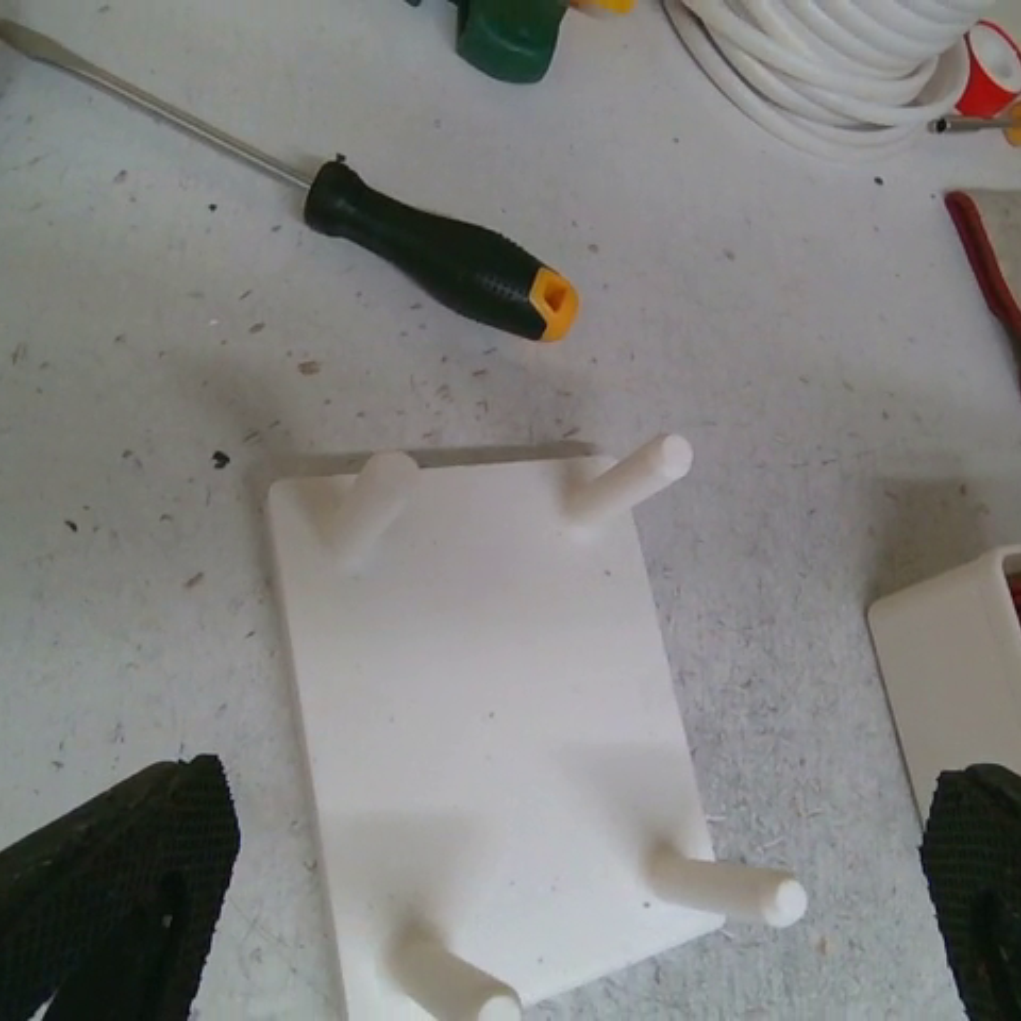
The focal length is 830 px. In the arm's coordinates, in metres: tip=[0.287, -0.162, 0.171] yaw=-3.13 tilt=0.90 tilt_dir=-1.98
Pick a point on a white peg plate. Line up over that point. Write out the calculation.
White peg plate: at (486, 703)
Going straight down, the gripper lands at: (339, 820)
Offset right in the image ≈ 0.039 m
Offset up in the image ≈ 0.034 m
Image right, in the arm's axes = (cos(yaw), sin(yaw)) = (cos(-3.13), sin(-3.13)) = (-1.000, -0.012)
Image up, in the arm's axes = (-sin(yaw), cos(yaw)) = (0.012, -1.000)
Move = offset right × image right + offset up × image up = 0.039 × (-1.000, -0.012) + 0.034 × (0.012, -1.000) = (-0.039, -0.034) m
Goal = tip + move = (0.287, -0.162) + (-0.039, -0.034) = (0.248, -0.196) m
Distance to move = √((-0.039)² + (-0.034)²) = 0.052 m
Lined up already (within 0.02 m)? 0.052 ≥ 0.02, so no
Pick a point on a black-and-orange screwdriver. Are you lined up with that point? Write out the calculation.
Black-and-orange screwdriver: at (447, 252)
Going straight down, the gripper lands at: (339, 820)
Offset right in the image ≈ 0.016 m
Offset up in the image ≈ 0.179 m
Image right, in the arm's axes = (cos(yaw), sin(yaw)) = (cos(-3.13), sin(-3.13)) = (-1.000, -0.012)
Image up, in the arm's axes = (-sin(yaw), cos(yaw)) = (0.012, -1.000)
Move = offset right × image right + offset up × image up = 0.016 × (-1.000, -0.012) + 0.179 × (0.012, -1.000) = (-0.014, -0.179) m
Goal = tip + move = (0.287, -0.162) + (-0.014, -0.179) = (0.273, -0.341) m
Distance to move = √((-0.014)² + (-0.179)²) = 0.180 m
Lined up (within 0.02 m)? 0.180 ≥ 0.02, so no
